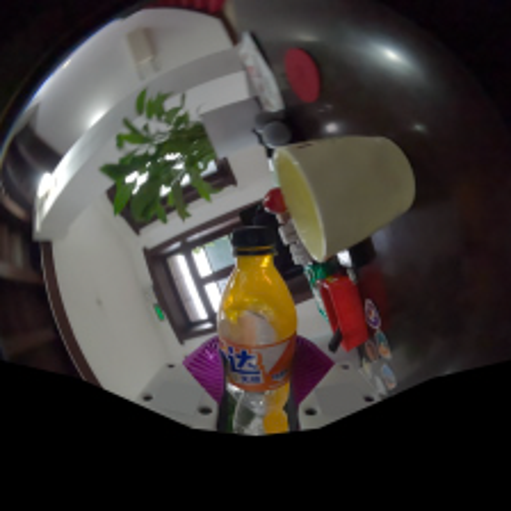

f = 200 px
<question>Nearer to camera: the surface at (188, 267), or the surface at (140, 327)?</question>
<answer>the surface at (140, 327)</answer>
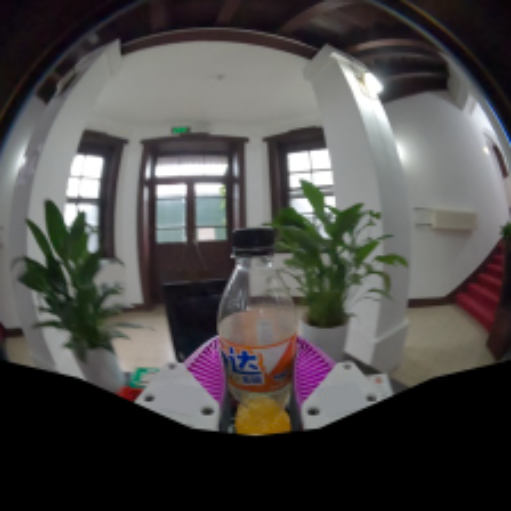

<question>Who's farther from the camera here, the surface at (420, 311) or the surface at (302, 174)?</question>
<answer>the surface at (302, 174)</answer>
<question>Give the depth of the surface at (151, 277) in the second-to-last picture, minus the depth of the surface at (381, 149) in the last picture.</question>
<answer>7.3 feet</answer>
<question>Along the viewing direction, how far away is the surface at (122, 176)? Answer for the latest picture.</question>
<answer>8.7 feet</answer>
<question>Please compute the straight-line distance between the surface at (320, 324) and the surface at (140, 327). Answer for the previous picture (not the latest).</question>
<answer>10.4 feet</answer>
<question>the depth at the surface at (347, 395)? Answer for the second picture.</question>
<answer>0.2 feet</answer>
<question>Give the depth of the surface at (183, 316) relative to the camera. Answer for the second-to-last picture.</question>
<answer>12.4 feet</answer>
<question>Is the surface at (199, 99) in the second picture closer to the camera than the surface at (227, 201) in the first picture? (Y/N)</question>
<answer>Y</answer>
